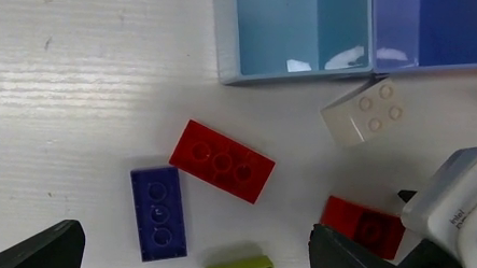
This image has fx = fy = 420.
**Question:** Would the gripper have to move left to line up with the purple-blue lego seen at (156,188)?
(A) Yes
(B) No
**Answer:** A

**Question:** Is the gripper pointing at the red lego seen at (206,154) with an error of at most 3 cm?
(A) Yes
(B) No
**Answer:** B

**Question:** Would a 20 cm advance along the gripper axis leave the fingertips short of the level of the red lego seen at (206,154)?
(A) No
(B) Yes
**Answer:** A

